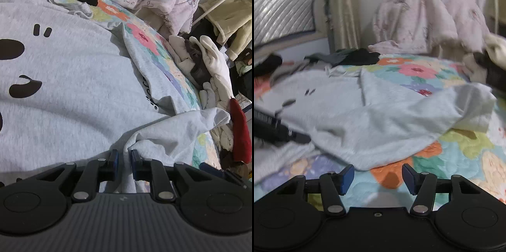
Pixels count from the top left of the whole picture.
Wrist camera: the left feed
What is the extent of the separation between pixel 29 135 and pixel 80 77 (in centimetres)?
9.8

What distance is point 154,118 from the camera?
200 millimetres

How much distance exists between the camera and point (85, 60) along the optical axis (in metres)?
0.19

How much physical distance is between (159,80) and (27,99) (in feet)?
0.83

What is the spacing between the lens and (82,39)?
213 mm

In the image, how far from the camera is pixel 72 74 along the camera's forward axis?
0.16m

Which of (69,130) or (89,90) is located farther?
(89,90)

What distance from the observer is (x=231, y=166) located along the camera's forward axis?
0.40 meters

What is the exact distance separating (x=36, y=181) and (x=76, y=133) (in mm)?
72

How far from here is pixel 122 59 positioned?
245 millimetres

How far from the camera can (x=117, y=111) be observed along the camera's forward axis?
0.17 m

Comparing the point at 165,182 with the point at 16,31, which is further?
the point at 16,31

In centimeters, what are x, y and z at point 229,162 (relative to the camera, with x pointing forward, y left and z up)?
(40.4, -36.5, -13.3)

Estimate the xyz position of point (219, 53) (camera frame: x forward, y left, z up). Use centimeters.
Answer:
(52.2, -45.1, 34.1)

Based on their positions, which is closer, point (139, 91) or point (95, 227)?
point (95, 227)

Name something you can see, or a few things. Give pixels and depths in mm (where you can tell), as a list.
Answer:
- floral bedspread [176, 73]
- light grey sweatshirt [52, 87]
- red garment [241, 133]: 396 mm

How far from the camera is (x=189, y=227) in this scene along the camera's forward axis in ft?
0.14

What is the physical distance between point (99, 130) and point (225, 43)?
148.7 cm
